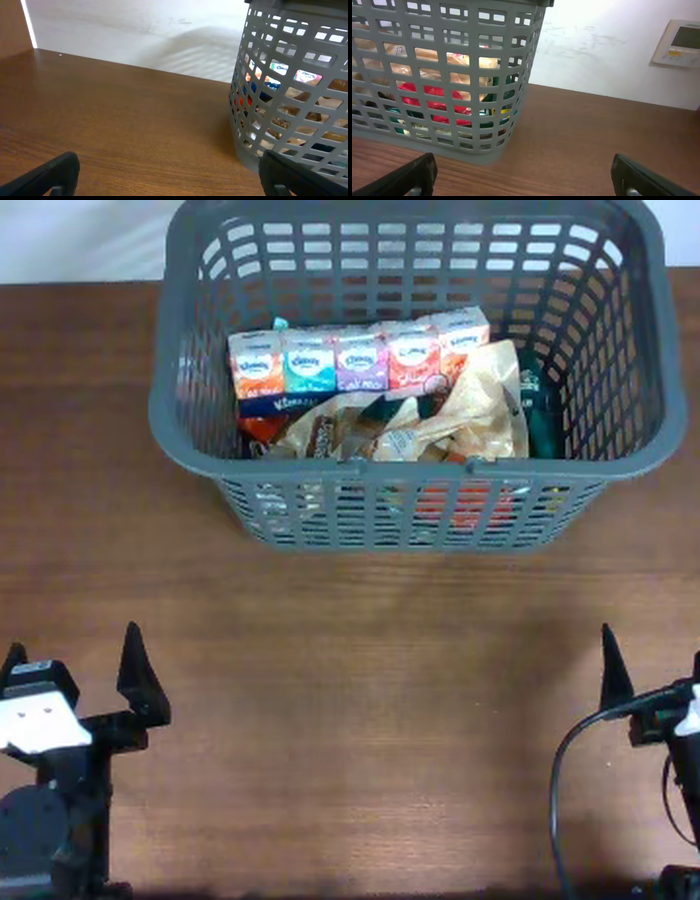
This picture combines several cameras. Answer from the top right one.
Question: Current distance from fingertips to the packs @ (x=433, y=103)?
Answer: ~19 cm

